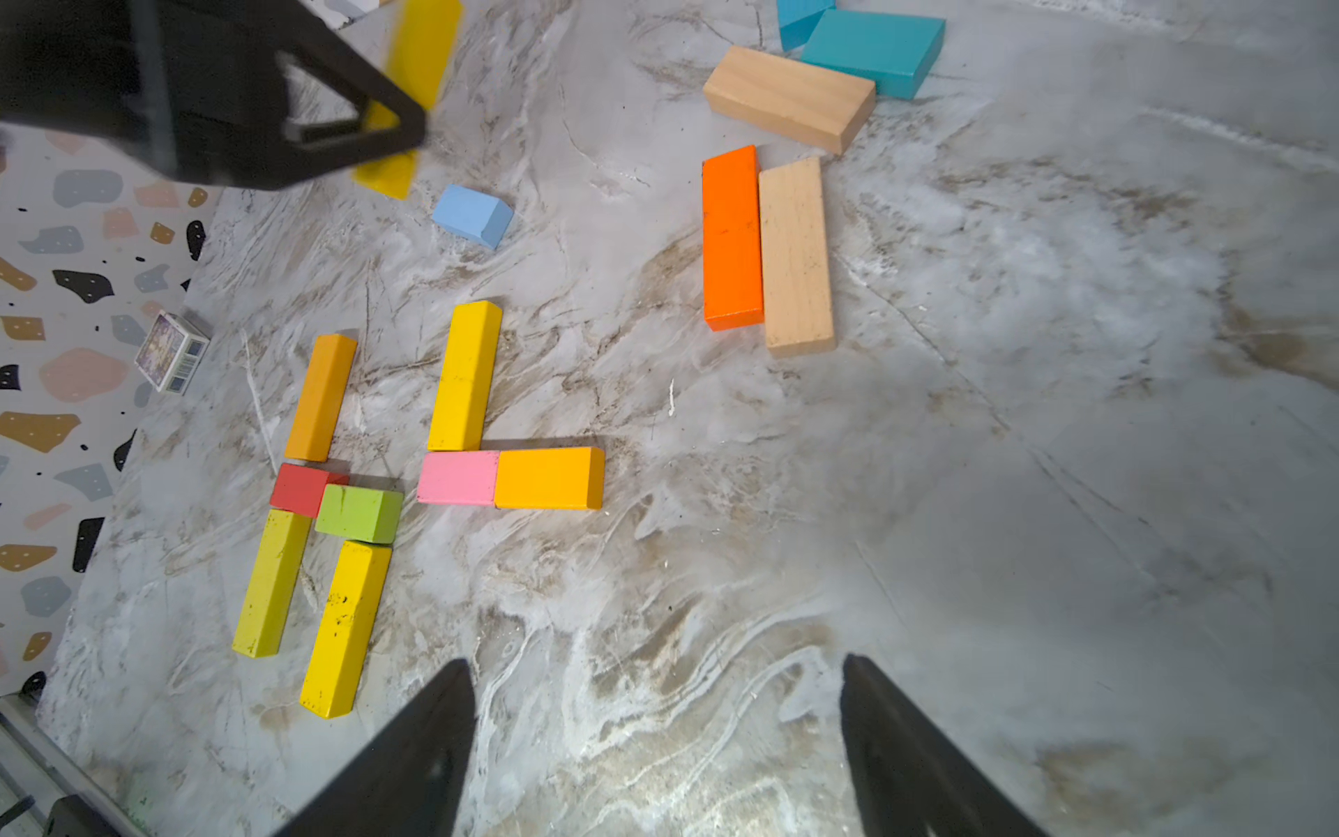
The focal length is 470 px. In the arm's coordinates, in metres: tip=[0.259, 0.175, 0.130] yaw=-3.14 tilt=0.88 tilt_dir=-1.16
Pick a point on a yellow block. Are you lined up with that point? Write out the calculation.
Yellow block: pixel (360, 570)
Spot straight below the gripper: (781, 633)
Gap right in the image ~ -0.247 m
Gap up in the image ~ 0.022 m
Image right, in the arm's axes = (cos(yaw), sin(yaw)) = (cos(-3.14), sin(-3.14)) = (-1.000, -0.002)
Image up, in the arm's axes = (-sin(yaw), cos(yaw)) = (0.002, -1.000)
Move = gap right * image right + gap up * image up = -0.247 * (-1.000, -0.002) + 0.022 * (0.002, -1.000) = (0.247, -0.022) m
New position = tip + move = (0.259, 0.175) + (0.247, -0.022) = (0.506, 0.153) m
Distance to move = sqrt(0.247**2 + (-0.022)**2) = 0.248 m
Lined up (within 0.02 m)? 0.248 >= 0.02, so no
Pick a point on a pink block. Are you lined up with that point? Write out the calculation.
Pink block: pixel (457, 480)
Spot straight below the gripper: (781, 633)
Gap right in the image ~ -0.174 m
Gap up in the image ~ 0.068 m
Image right, in the arm's axes = (cos(yaw), sin(yaw)) = (cos(-3.14), sin(-3.14)) = (-1.000, -0.002)
Image up, in the arm's axes = (-sin(yaw), cos(yaw)) = (0.002, -1.000)
Move = gap right * image right + gap up * image up = -0.174 * (-1.000, -0.002) + 0.068 * (0.002, -1.000) = (0.174, -0.068) m
New position = tip + move = (0.259, 0.175) + (0.174, -0.068) = (0.433, 0.107) m
Distance to move = sqrt(0.174**2 + (-0.068)**2) = 0.187 m
Lined up (within 0.02 m)? 0.187 >= 0.02, so no
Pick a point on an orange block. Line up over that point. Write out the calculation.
Orange block: pixel (732, 242)
Spot straight below the gripper: (781, 633)
Gap right in the image ~ -0.009 m
Gap up in the image ~ 0.168 m
Image right, in the arm's axes = (cos(yaw), sin(yaw)) = (cos(-3.14), sin(-3.14)) = (-1.000, -0.002)
Image up, in the arm's axes = (-sin(yaw), cos(yaw)) = (0.002, -1.000)
Move = gap right * image right + gap up * image up = -0.009 * (-1.000, -0.002) + 0.168 * (0.002, -1.000) = (0.009, -0.168) m
New position = tip + move = (0.259, 0.175) + (0.009, -0.168) = (0.268, 0.007) m
Distance to move = sqrt(0.009**2 + (-0.168)**2) = 0.168 m
Lined up before moving (within 0.02 m)? 0.168 >= 0.02, so no
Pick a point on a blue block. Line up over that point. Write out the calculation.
Blue block: pixel (881, 47)
Spot straight below the gripper: (781, 633)
Gap right in the image ~ 0.069 m
Gap up in the image ~ 0.246 m
Image right, in the arm's axes = (cos(yaw), sin(yaw)) = (cos(-3.14), sin(-3.14)) = (-1.000, -0.002)
Image up, in the arm's axes = (-sin(yaw), cos(yaw)) = (0.002, -1.000)
Move = gap right * image right + gap up * image up = 0.069 * (-1.000, -0.002) + 0.246 * (0.002, -1.000) = (-0.069, -0.246) m
New position = tip + move = (0.259, 0.175) + (-0.069, -0.246) = (0.190, -0.071) m
Distance to move = sqrt((-0.069)**2 + (-0.246)**2) = 0.255 m
Lined up before moving (within 0.02 m)? 0.255 >= 0.02, so no
